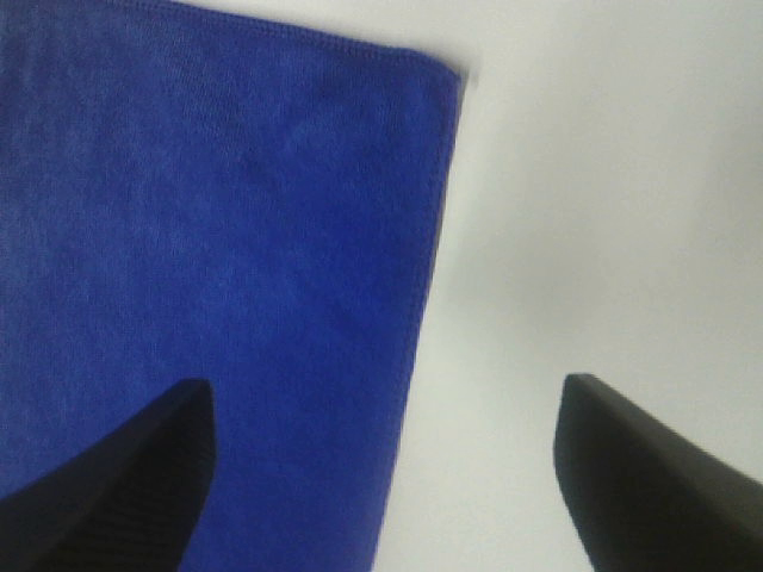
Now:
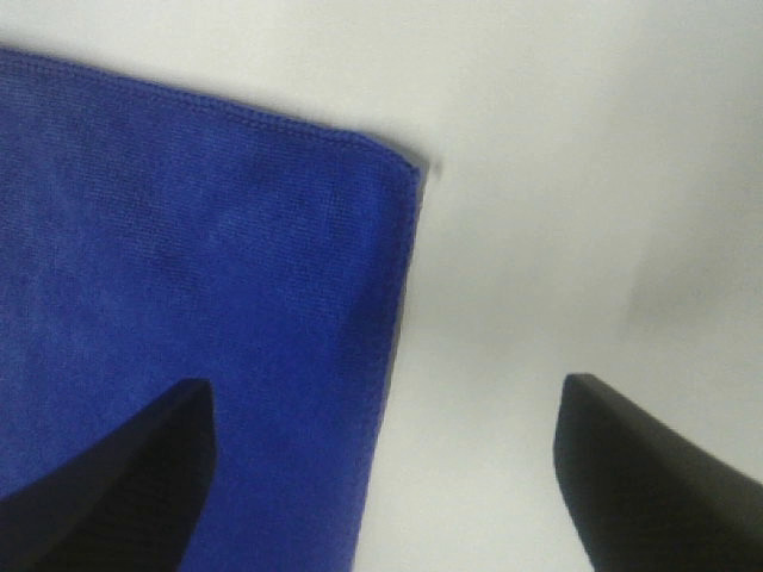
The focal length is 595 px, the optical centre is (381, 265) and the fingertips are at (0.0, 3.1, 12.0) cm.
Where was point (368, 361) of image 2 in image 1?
[417, 243]
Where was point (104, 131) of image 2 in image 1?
[199, 58]
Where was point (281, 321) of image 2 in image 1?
[346, 212]
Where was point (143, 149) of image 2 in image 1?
[231, 72]
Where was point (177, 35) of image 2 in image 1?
out of view
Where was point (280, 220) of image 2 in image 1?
[345, 127]
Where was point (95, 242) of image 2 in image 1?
[192, 152]
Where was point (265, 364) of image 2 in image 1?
[331, 252]
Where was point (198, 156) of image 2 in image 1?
[277, 76]
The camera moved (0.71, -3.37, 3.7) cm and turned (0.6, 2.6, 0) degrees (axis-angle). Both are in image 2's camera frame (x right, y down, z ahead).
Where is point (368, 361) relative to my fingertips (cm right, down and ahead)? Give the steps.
Match in image 1: (417, 243)
Lens distortion: small
With the camera's turn undone = (417, 243) rotated by (-0.6, -2.6, 0) degrees = (390, 249)
Disparity in y = 249 - 361 = -112 px
Pixels from centre = 249 - 265 = -16 px
Depth = (focal length * move down - pixels from centre * move ahead) / disparity = (595 * (-3.37) - (-16) * 3.7) / (-112) = (-2005.15 - (-59.2)) / (-112) = -1945.95 / (-112) = 17.4 cm
Right of the camera = (x - centre x) * depth / focal length = (368 - 381) * 17.4 / 595 = -0.4 cm
Down from the camera = (y - centre y) * depth / focal length = (361 - 265) * 17.4 / 595 = 2.8 cm
Offset = (right, down, depth) - fingertips = (-0.4, 2.8, 17.4) - (0.0, 3.1, 12.0) = (-0.4, -0.3, 5.4) cm
Would the fingertips close on that exact spot? no
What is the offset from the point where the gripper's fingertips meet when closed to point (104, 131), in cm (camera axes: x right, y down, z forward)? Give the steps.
Match in image 1: (199, 58)
Lens distortion: small
With the camera's turn undone = (199, 58) rotated by (-0.6, -2.6, 0) degrees = (170, 62)
Disparity in y = 62 - 131 = -69 px
Pixels from centre = 62 - 265 = -203 px
Depth = (focal length * move down - pixels from centre * move ahead) / disparity = (595 * (-3.37) - (-203) * 3.7) / (-69) = (-2005.15 - (-751.1)) / (-69) = -1254.05 / (-69) = 18.2 cm
Right of the camera = (x - centre x) * depth / focal length = (104 - 381) * 18.2 / 595 = -8.5 cm
Down from the camera = (y - centre y) * depth / focal length = (131 - 265) * 18.2 / 595 = -4.1 cm
Offset = (right, down, depth) - fingertips = (-8.5, -4.1, 18.2) - (0.0, 3.1, 12.0) = (-8.5, -7.2, 6.2) cm
Would the fingertips close on that exact spot? no
